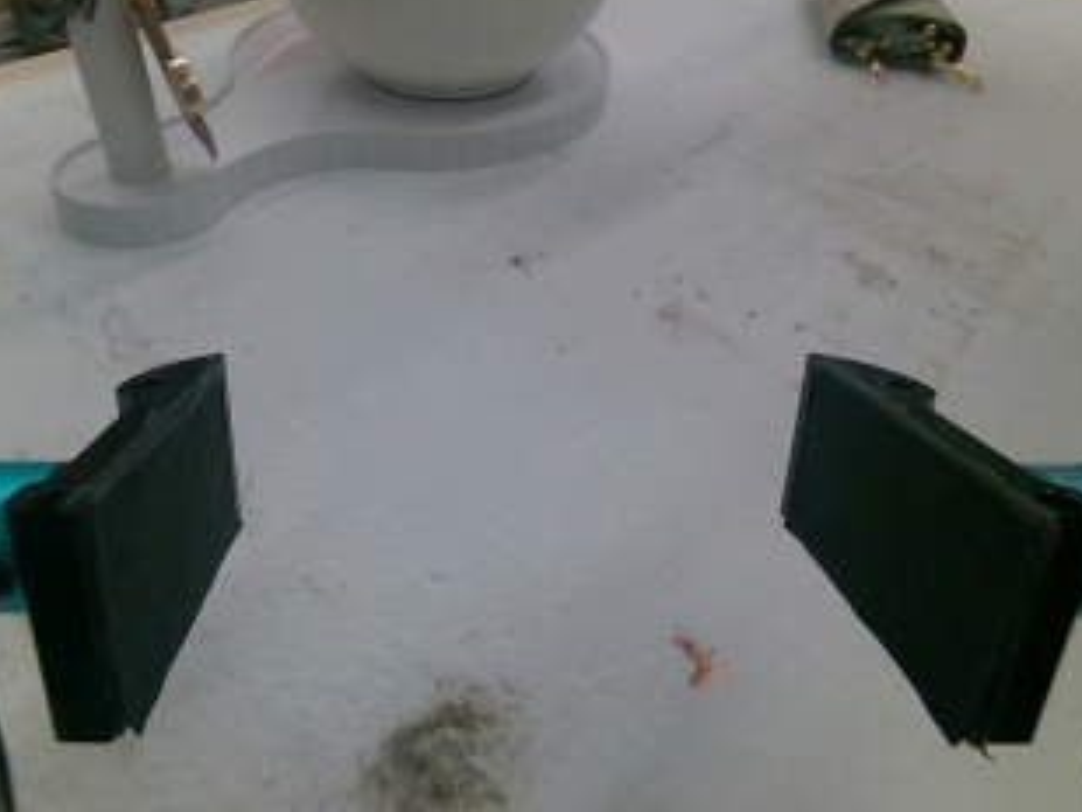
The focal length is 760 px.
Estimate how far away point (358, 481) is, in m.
0.18
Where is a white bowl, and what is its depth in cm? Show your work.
Pixel: (446, 33)
Endpoints: (313, 35), (576, 35)
Size in the image = 576 − 313 = 263 px
Physical size ≈ 9.9 cm
Depth = focal length × physical size ÷ size in the image = 760 × 9.9 ÷ 263 = 28.6 cm
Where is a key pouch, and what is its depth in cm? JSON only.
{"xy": [880, 8], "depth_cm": 37.6}
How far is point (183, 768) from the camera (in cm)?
13.5
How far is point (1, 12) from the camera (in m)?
2.07
